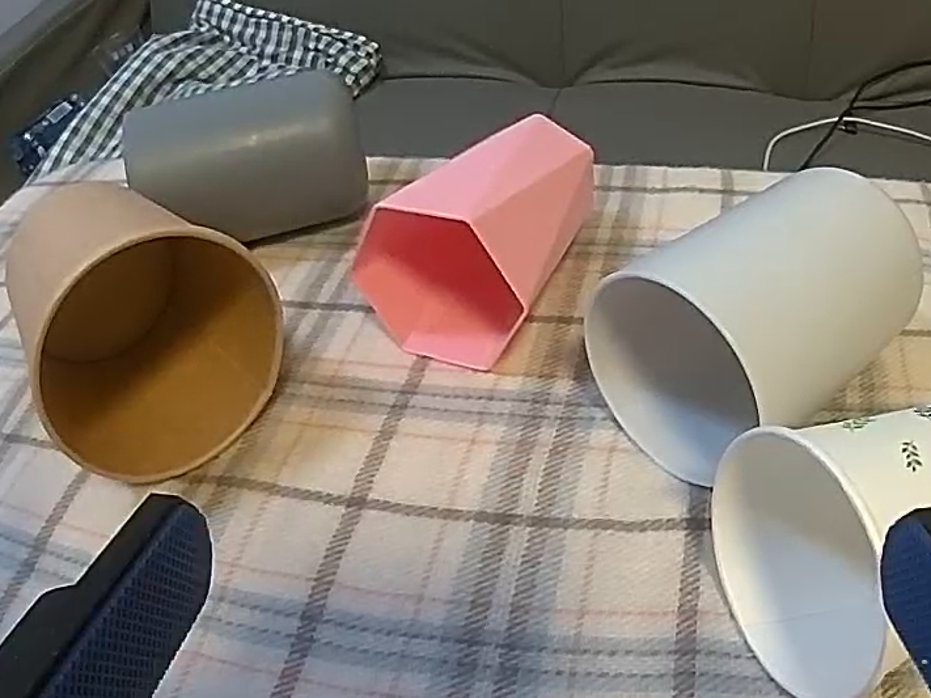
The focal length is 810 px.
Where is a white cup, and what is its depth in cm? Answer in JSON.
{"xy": [743, 322], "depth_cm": 20.6}
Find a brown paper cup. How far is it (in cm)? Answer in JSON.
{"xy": [146, 317], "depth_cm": 29.8}
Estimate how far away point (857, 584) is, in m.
0.198
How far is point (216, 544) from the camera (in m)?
0.225
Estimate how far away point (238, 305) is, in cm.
27.3
